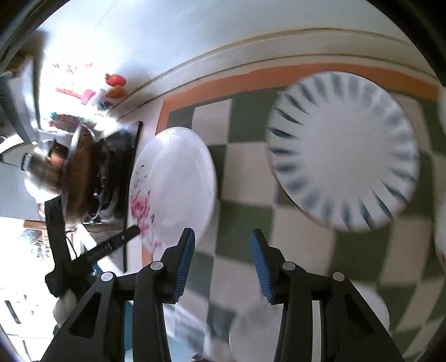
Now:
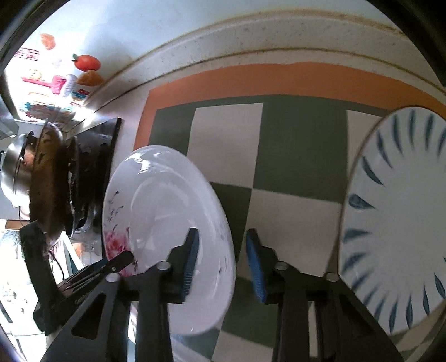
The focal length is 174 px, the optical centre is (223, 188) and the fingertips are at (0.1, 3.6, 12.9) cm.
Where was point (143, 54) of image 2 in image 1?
[158, 75]
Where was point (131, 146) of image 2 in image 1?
[152, 139]
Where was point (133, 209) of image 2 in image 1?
[154, 178]
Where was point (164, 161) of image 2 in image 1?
[180, 138]
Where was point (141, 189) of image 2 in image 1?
[162, 161]
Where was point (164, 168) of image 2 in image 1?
[179, 145]
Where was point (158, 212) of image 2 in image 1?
[173, 177]
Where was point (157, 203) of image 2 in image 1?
[173, 171]
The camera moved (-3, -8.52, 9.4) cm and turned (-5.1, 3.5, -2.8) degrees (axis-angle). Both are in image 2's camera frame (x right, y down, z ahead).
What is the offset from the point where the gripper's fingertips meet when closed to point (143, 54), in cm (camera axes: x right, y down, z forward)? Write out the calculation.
Match in image 1: (158, 75)
Lens distortion: too large to triangulate
Depth ≈ 17.9 cm
Right of the camera ≈ -11.8 cm
Down from the camera ≈ -20.0 cm
From the fingertips = (right, down, depth) - fingertips = (-11.8, -20.0, 17.9) - (0.1, 3.6, 12.9) = (-11.9, -23.6, 5.0) cm
Would the fingertips close on that exact spot? no
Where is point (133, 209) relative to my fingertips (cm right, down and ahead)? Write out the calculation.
Match in image 1: (154, 178)
Lens distortion: too large to triangulate
Depth ≈ 20.5 cm
Right of the camera ≈ -11.7 cm
Down from the camera ≈ 2.7 cm
From the fingertips = (right, down, depth) - fingertips = (-11.7, 2.7, 20.5) - (0.1, 3.6, 12.9) = (-11.8, -0.9, 7.6) cm
Would the fingertips close on that exact spot? no
